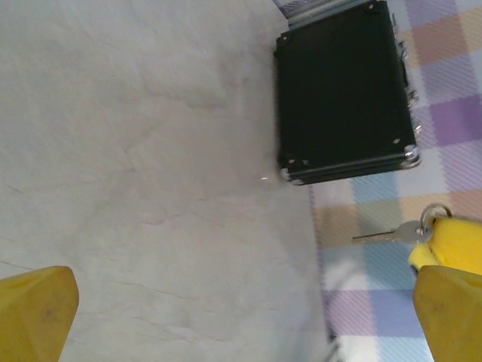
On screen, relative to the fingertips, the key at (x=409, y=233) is higher.
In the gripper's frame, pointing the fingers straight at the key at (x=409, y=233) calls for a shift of 3.6 in right and 1.8 in down.
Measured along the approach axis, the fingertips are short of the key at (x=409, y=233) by 3.1 in.
